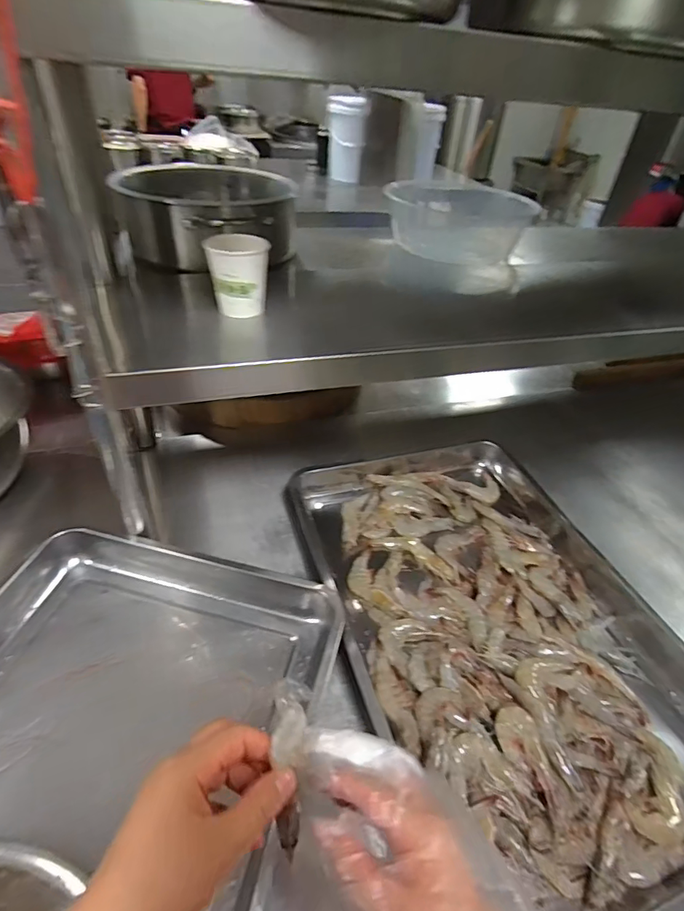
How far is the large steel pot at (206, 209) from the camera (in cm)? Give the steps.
Endpoints: (115, 217), (295, 217)
Real size ~ 29.6 cm
Size in the image = 295 - 115 = 180 px
Focal length ~ 470 px
Distance = focal length * real size / size in the image = 470 * 29.6 / 180 = 77.3 cm
